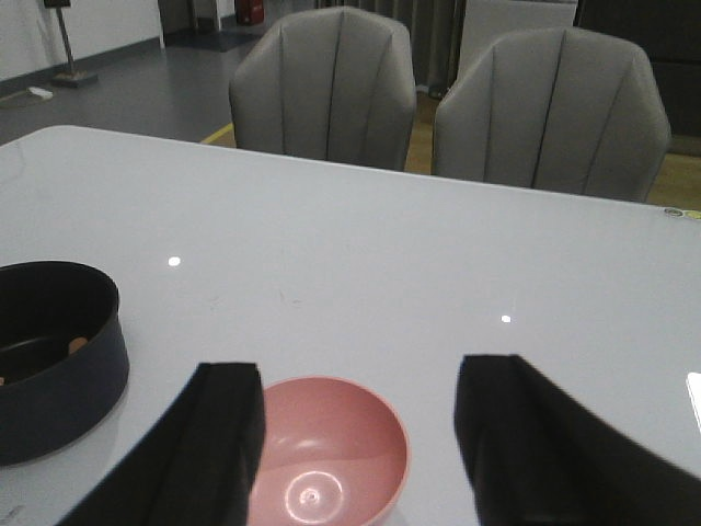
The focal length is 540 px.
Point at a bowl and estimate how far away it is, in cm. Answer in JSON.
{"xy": [64, 362], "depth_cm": 39.2}
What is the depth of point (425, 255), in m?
0.685
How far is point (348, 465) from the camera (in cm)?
40.3
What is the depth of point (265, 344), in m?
0.538
